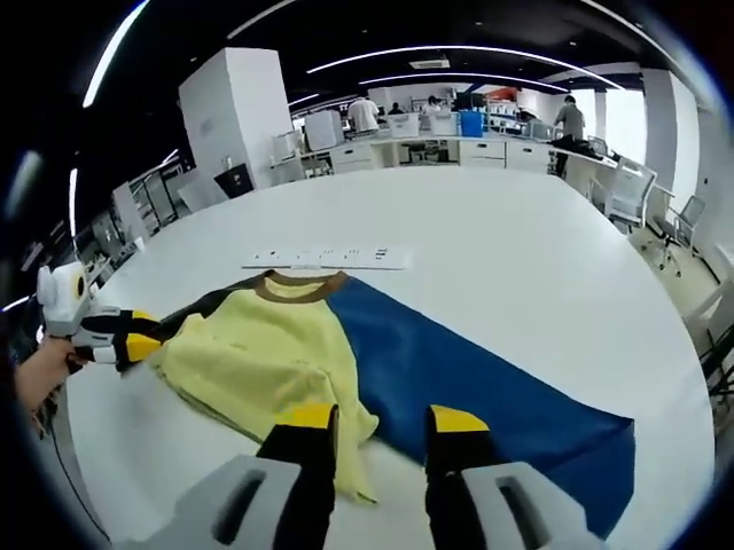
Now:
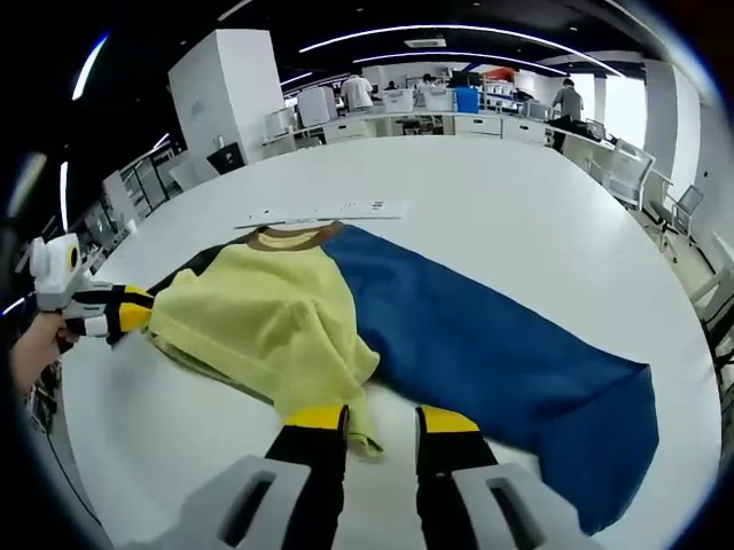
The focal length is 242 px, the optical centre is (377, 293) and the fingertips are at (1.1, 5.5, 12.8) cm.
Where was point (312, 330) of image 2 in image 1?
[316, 390]
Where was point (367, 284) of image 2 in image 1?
[369, 344]
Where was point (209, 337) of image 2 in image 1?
[218, 386]
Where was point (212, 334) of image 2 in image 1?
[221, 383]
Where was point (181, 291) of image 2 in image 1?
[191, 341]
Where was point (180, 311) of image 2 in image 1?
[190, 359]
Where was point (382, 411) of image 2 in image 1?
[380, 467]
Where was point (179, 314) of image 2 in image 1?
[189, 362]
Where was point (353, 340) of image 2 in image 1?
[356, 405]
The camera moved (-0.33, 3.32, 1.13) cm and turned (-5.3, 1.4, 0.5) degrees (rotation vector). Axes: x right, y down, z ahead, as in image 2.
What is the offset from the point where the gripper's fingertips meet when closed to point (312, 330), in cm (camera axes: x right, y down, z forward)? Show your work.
In image 1: (316, 390)
Lens distortion: too large to triangulate
Estimated depth ≈ 13.9 cm
Right of the camera ≈ -3.9 cm
Down from the camera ≈ 2.2 cm
Offset = (right, down, depth) - fingertips = (-3.9, 2.2, 13.9) - (1.1, 5.5, 12.8) = (-5.0, -3.3, 1.1) cm
Between the fingers? no
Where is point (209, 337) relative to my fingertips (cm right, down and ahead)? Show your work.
In image 1: (218, 386)
Lens distortion: too large to triangulate
Estimated depth ≈ 16.0 cm
Right of the camera ≈ -13.7 cm
Down from the camera ≈ 3.6 cm
Offset = (right, down, depth) - fingertips = (-13.7, 3.6, 16.0) - (1.1, 5.5, 12.8) = (-14.8, -1.9, 3.2) cm
Between the fingers? no
